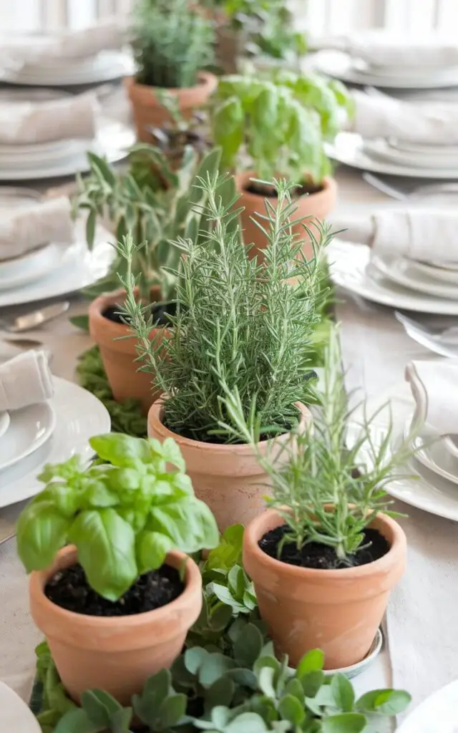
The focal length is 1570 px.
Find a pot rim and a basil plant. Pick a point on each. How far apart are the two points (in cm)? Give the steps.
Pot rim: pixel (114, 620), depth ≈ 103.2 cm
Basil plant: pixel (116, 512), depth ≈ 103.8 cm
Gap across the image ≈ 7.0 cm
Depth gap = 103.8 - 103.2 = 0.6 cm
Distance = √(gap across the image² + depth gap²) = √(7.0² + 0.6²) = 7.0 cm
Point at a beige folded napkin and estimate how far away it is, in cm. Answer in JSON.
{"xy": [435, 394], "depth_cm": 140.4}
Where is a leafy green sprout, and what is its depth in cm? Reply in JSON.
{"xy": [233, 322], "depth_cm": 122.5}
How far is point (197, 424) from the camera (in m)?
1.274
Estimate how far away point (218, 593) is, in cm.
117.0
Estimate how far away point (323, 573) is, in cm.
109.0
